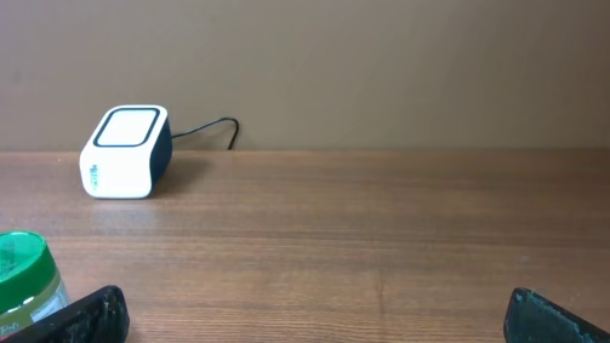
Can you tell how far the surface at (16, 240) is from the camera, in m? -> 0.295 m.
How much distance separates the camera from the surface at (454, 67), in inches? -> 23.0 in.
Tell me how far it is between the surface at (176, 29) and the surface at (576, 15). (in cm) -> 57.9 cm.
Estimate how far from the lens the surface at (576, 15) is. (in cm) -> 54.4 cm.
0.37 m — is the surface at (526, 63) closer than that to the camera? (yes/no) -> No.
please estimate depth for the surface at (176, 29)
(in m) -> 0.575 m.
